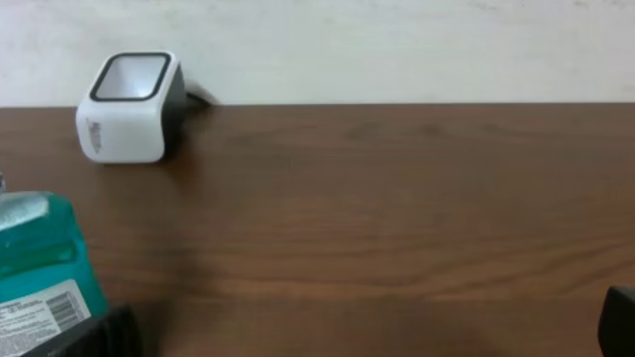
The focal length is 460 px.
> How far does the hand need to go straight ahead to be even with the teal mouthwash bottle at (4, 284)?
7.7 cm
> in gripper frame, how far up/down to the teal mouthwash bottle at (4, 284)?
4.9 cm down
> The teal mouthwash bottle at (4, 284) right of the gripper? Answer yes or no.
No
